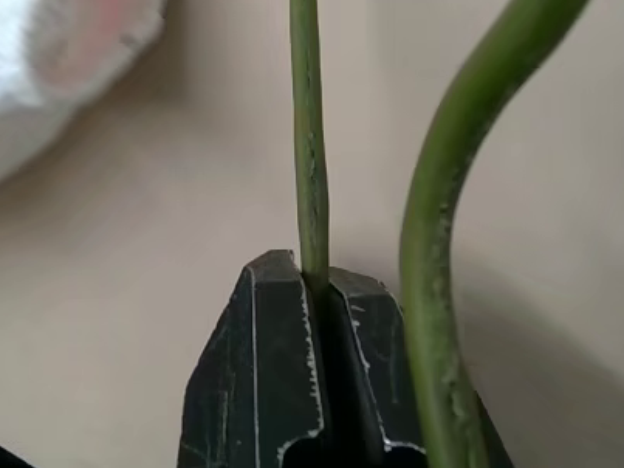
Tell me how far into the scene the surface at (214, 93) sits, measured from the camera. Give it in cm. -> 11.2
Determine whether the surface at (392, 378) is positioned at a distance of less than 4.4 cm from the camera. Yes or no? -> no
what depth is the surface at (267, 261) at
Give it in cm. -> 8.2
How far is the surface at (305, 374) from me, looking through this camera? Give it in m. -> 0.063
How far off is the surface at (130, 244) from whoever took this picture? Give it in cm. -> 12.1
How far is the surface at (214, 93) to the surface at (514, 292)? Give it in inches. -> 2.5
